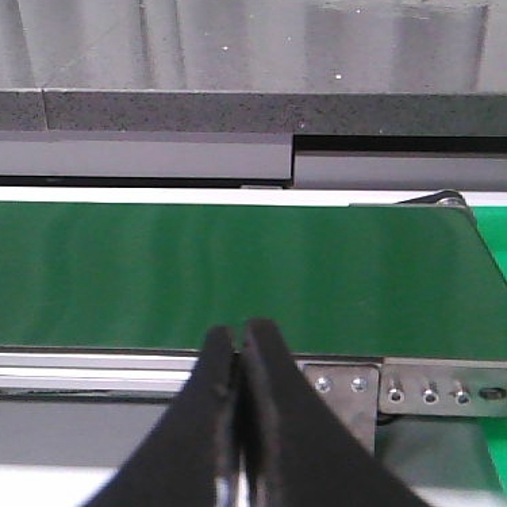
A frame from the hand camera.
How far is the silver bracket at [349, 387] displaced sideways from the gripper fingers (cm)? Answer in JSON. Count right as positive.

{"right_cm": 4.7}

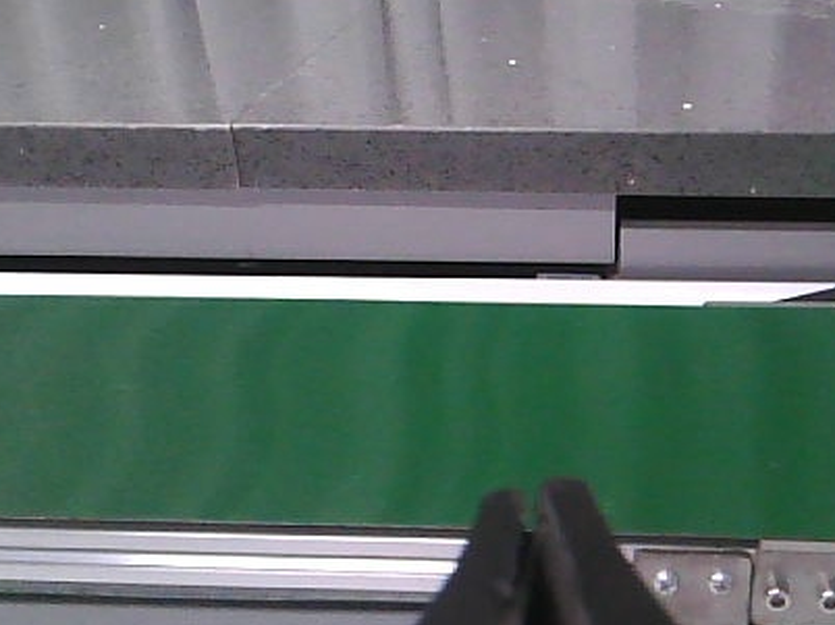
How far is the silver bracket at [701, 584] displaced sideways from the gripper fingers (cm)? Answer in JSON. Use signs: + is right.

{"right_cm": 4.7}

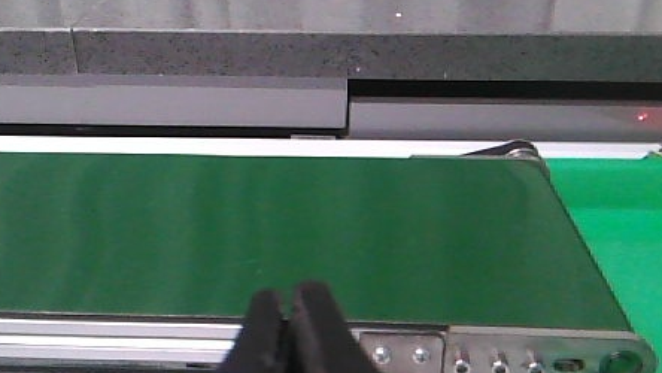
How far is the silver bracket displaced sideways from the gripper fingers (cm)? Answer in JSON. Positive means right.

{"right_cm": 4.7}

